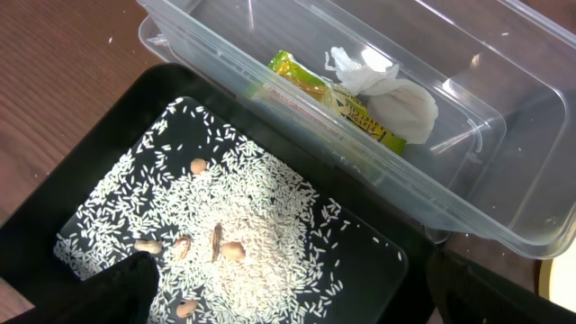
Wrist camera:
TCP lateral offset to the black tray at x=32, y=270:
0.191 meters to the left
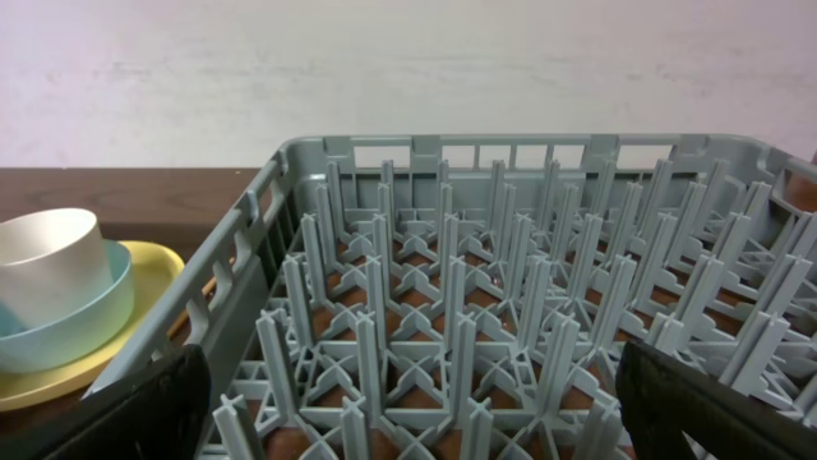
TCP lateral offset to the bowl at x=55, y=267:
0.237 meters to the left
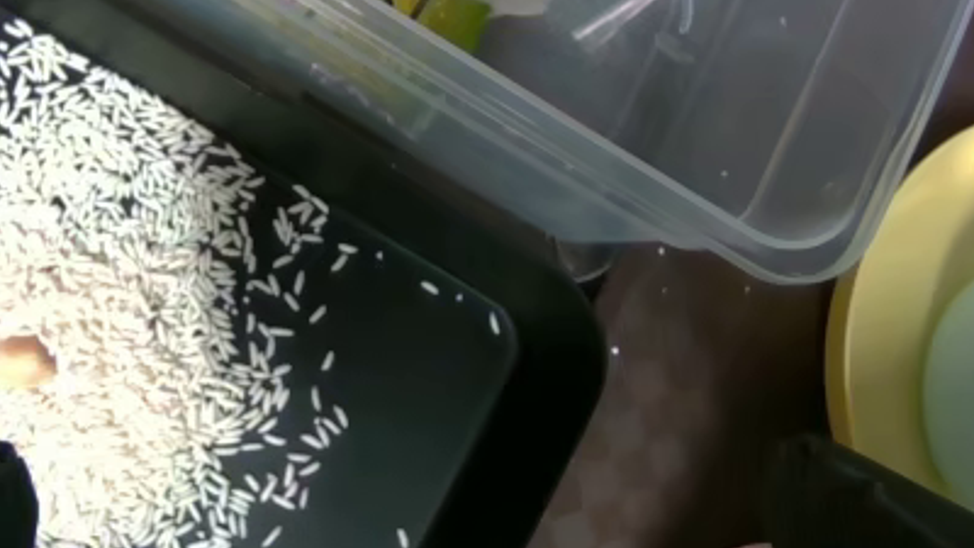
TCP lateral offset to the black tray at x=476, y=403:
0.026 meters to the right
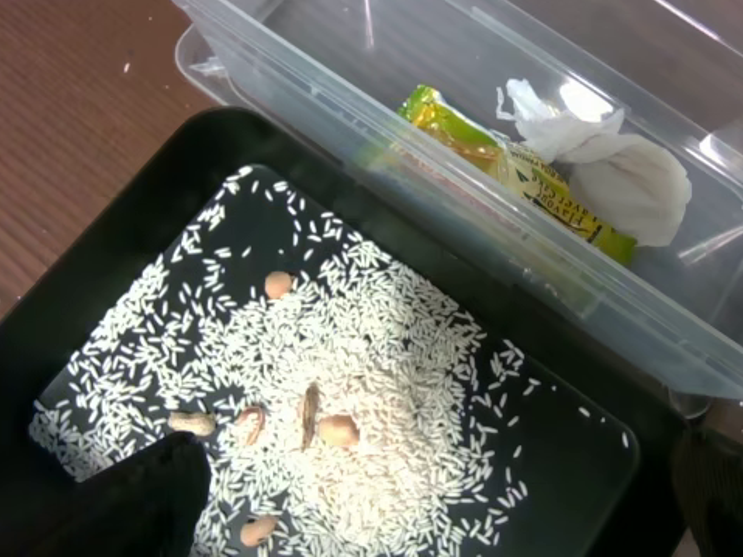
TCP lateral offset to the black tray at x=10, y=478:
0.184 meters to the left
